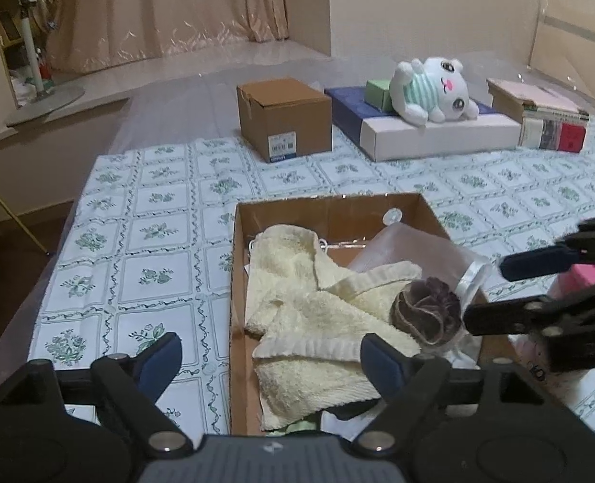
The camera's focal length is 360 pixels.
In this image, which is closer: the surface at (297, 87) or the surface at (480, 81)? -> the surface at (297, 87)
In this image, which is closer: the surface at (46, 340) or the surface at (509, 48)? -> the surface at (46, 340)
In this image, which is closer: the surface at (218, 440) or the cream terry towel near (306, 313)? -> the surface at (218, 440)
